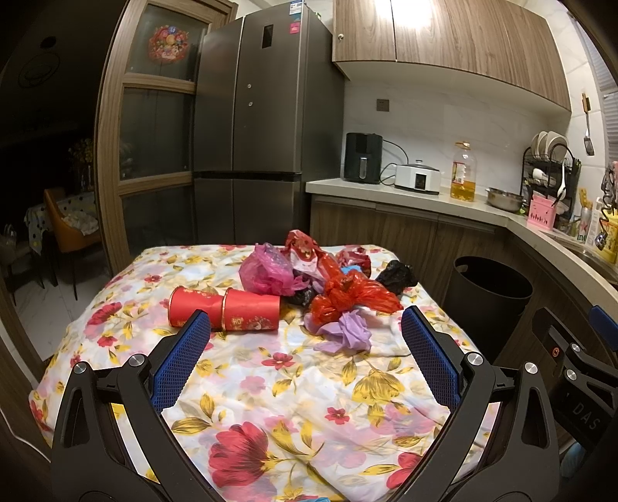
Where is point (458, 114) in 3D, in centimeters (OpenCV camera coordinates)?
(98.3, -84.5, 110.3)

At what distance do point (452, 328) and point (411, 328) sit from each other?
36.3 centimetres

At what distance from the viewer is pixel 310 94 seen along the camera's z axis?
947 mm

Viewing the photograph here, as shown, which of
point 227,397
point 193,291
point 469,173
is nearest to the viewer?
point 227,397

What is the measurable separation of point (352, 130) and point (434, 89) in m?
0.67

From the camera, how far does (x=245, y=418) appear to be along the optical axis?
0.20 meters

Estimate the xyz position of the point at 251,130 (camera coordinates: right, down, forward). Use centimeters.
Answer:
(-26.2, -55.1, 100.6)

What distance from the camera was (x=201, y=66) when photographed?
1.01m

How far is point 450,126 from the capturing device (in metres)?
1.16

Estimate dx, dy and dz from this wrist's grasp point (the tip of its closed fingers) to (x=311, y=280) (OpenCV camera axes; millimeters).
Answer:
(10, 28, 290)

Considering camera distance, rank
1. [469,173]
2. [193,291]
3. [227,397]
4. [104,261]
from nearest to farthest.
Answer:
[227,397]
[193,291]
[104,261]
[469,173]

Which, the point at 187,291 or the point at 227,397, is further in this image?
the point at 187,291

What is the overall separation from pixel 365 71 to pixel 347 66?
0.424ft

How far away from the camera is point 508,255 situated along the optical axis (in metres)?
0.73

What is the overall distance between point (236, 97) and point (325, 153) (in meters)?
0.58

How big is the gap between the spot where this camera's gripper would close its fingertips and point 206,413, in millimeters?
199

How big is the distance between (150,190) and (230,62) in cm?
82.7

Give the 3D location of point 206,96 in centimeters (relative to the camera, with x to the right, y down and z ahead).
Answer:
(-56.6, -85.3, 105.6)

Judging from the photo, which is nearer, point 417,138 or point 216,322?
point 216,322

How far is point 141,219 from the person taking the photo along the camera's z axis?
1.07m

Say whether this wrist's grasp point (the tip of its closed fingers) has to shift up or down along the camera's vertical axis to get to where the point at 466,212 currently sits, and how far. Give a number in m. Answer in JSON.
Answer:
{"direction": "up", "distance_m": 0.178}

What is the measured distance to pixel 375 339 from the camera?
0.34m

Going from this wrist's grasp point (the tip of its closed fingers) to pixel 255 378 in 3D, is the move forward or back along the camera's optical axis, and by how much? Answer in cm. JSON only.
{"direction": "forward", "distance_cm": 12.7}

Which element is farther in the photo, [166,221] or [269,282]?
[166,221]

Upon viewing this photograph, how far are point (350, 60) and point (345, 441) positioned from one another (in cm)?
149.6

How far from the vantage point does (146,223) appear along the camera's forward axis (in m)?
1.11

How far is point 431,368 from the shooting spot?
76 millimetres
